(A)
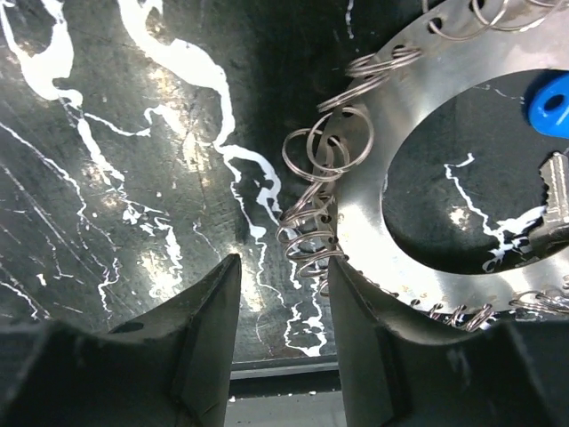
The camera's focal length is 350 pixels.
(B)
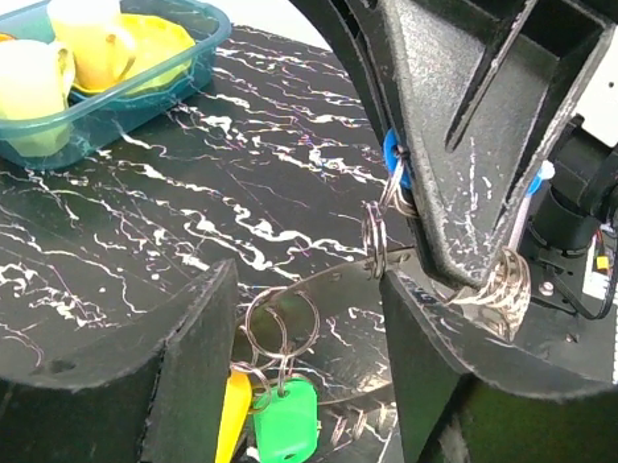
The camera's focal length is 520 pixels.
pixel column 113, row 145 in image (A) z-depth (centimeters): 12.6
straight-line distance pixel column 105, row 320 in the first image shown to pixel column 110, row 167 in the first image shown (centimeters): 10.2
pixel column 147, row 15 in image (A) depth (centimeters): 10.1
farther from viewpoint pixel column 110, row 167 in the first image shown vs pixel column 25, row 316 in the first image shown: pixel column 25, row 316 in the first image shown
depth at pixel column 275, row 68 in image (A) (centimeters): 10.9
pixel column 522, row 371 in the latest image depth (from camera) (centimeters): 7.7
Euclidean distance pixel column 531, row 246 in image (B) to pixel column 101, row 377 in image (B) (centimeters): 54.2
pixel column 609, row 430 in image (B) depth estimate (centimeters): 4.1
